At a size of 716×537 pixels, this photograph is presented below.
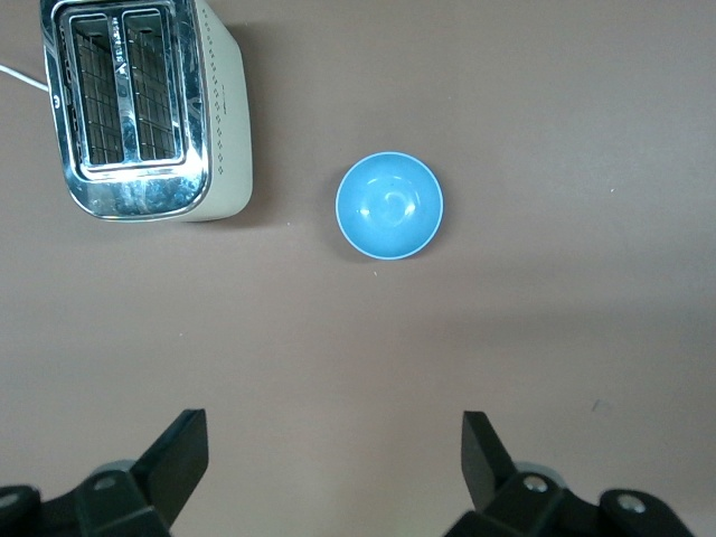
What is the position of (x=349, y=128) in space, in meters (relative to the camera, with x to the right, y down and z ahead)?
(-0.016, -0.198, 0.590)

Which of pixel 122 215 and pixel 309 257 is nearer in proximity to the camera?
pixel 122 215

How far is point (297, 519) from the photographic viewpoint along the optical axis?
65.6 cm

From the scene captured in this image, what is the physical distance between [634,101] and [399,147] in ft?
1.042

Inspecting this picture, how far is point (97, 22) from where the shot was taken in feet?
1.389

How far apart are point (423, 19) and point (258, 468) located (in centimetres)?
67.5

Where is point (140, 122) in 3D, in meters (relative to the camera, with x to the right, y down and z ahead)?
(-0.225, -0.154, 0.438)

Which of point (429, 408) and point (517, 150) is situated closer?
point (517, 150)

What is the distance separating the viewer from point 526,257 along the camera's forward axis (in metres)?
0.601

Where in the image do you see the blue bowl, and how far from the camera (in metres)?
(389, 206), 0.580 metres

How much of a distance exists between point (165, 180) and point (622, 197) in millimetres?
574

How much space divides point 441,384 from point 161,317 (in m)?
0.416

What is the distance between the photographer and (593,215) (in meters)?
0.591

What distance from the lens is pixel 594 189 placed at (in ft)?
1.927

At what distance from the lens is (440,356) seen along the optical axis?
2.035 ft

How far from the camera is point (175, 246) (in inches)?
24.12

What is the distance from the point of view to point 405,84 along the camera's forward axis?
58.0cm

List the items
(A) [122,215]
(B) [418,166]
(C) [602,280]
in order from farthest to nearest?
(C) [602,280] > (B) [418,166] > (A) [122,215]
